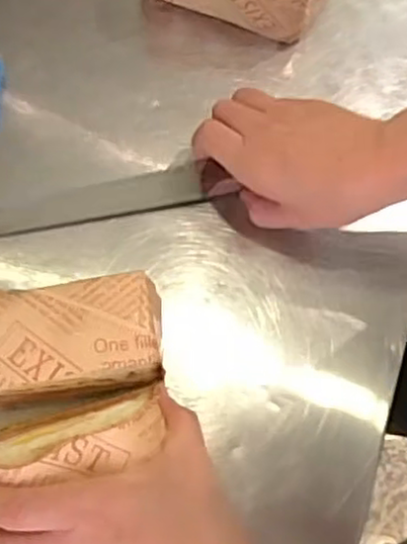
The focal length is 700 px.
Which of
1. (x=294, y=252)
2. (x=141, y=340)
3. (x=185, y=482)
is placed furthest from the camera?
(x=294, y=252)

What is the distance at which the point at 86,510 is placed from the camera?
0.350 metres

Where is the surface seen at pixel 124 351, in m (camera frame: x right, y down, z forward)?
(-0.045, 0.045, 0.396)

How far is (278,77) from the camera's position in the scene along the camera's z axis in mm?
528

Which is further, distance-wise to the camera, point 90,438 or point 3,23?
point 3,23

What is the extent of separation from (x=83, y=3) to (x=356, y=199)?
0.933 ft

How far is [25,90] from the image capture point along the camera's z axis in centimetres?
51.5

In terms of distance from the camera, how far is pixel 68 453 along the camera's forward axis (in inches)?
14.37

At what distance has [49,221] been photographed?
484 mm

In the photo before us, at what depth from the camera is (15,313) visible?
0.393 m

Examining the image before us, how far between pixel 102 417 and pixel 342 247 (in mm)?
213

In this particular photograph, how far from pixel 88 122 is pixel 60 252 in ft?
0.340

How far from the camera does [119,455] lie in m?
0.370

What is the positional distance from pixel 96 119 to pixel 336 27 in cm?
19.8

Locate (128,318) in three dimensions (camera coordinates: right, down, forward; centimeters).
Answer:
(-4.4, 2.7, 40.3)

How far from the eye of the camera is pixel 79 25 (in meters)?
0.537

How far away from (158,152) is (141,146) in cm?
1.3

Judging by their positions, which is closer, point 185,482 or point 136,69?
point 185,482

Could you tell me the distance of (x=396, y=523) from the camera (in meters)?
1.239

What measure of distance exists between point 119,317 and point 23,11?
0.292 m

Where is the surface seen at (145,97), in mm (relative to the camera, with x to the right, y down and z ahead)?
(-44, -131, 516)

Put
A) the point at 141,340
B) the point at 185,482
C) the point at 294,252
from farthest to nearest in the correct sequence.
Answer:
the point at 294,252
the point at 141,340
the point at 185,482
